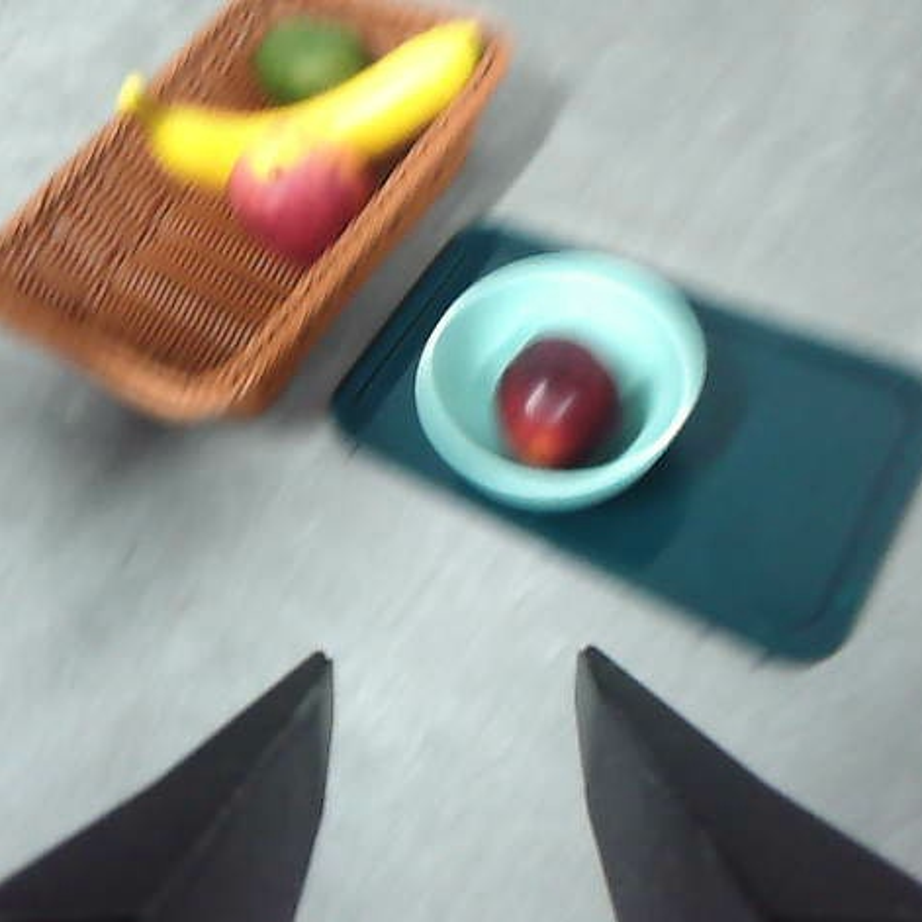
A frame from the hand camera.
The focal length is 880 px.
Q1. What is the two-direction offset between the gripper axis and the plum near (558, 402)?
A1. right: 1.8 inches, down: 1.5 inches

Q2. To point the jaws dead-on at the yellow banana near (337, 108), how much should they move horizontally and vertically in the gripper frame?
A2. left: 2.5 inches, up: 3.1 inches

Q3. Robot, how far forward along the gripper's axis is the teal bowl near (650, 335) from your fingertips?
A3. 11.6 inches

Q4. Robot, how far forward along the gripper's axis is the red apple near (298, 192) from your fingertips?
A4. 14.4 inches

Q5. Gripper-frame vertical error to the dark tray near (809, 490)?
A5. down: 3.2 inches

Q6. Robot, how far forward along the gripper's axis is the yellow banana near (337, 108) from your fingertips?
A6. 16.9 inches

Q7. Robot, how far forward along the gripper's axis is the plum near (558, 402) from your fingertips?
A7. 10.1 inches

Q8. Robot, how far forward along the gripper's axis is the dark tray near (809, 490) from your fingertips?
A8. 10.4 inches

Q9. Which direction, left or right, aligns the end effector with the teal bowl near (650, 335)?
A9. right

